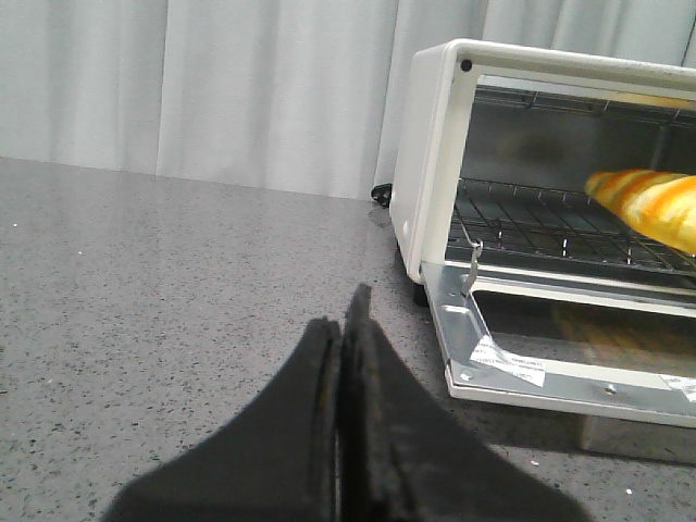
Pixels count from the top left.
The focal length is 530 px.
Relative to the camera, the surface at (128, 178) sits at a depth of 73.0 cm.
Comparing the surface at (133, 134) with the surface at (314, 458), the nearer to the camera is the surface at (314, 458).
The surface at (199, 336) sits 34.4 cm from the camera.
Between the surface at (398, 112) and the surface at (85, 305), the nearer to the camera turns out to be the surface at (85, 305).
Relative to the camera, the surface at (13, 117) sits at a depth of 73.8 cm.
From the surface at (398, 112) to the surface at (128, 178) it is 38.3 cm.
